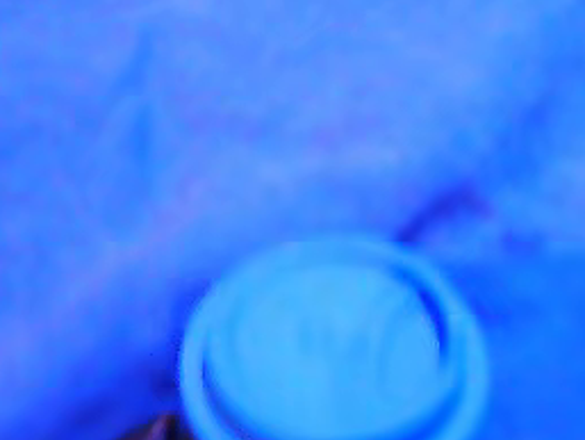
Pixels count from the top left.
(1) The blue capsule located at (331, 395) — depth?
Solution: 4.5 inches.
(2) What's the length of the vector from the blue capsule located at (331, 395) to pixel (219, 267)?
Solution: 1.8 inches.
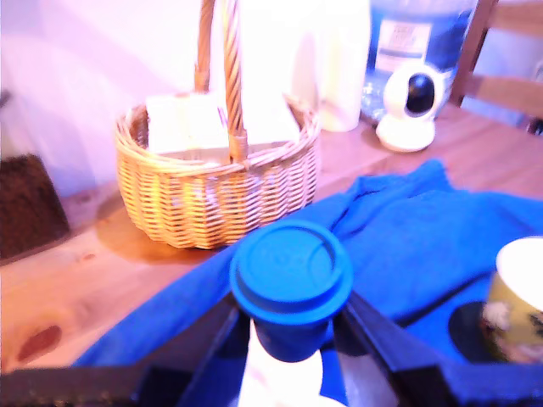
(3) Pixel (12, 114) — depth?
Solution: 17.0 inches.
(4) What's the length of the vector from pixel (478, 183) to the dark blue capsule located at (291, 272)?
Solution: 19.4 inches.
